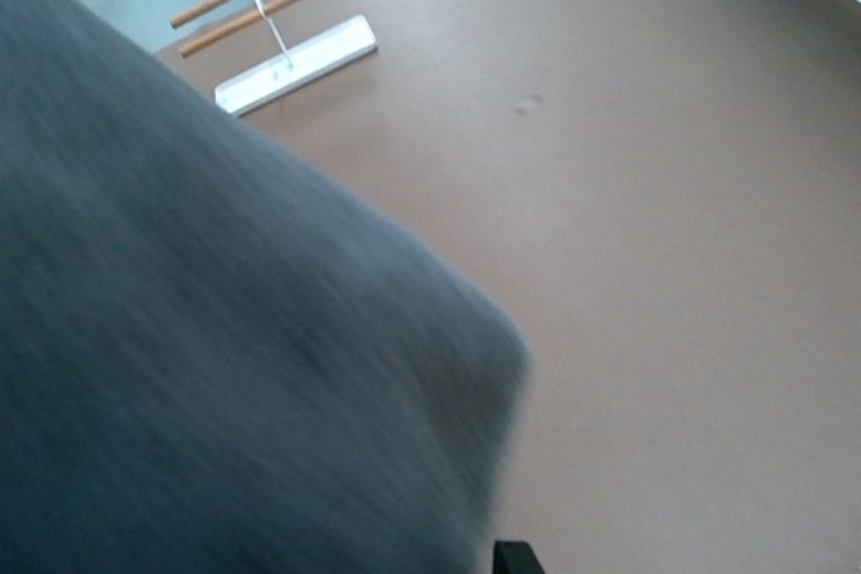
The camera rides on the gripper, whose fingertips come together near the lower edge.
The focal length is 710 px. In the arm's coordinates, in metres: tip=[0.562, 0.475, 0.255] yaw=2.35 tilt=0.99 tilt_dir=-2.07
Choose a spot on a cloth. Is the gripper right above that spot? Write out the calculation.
Cloth: at (79, 331)
Going straight down, the gripper lands at: (290, 554)
Error right in the image: about 0.003 m
Error up in the image: about 0.000 m
Image right, in the arm's axes = (cos(yaw), sin(yaw)) = (cos(2.35), sin(2.35)) = (-0.703, 0.711)
Image up, in the arm's axes = (-sin(yaw), cos(yaw)) = (-0.711, -0.703)
Move = error right * image right + error up * image up = 0.003 * (-0.703, 0.711) + 0.000 * (-0.711, -0.703) = (-0.002, 0.002) m
Target = tip + move = (0.562, 0.475) + (-0.002, 0.002) = (0.560, 0.477) m
Length of the move = sqrt((-0.002)^2 + 0.002^2) = 0.003 m
Lined up (within 0.02 m)? 0.003 < 0.02, so yes
